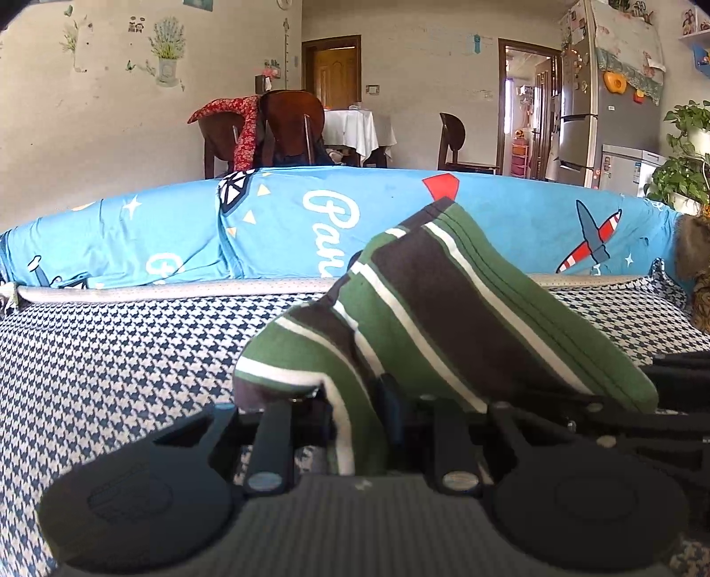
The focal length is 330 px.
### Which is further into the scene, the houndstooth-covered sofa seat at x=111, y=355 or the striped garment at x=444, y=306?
the houndstooth-covered sofa seat

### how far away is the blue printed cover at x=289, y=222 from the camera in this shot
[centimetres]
47.5cm

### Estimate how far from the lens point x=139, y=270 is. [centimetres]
47.8cm

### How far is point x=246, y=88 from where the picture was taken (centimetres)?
196.0cm

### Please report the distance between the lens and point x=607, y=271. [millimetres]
506mm

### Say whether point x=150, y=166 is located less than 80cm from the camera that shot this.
no

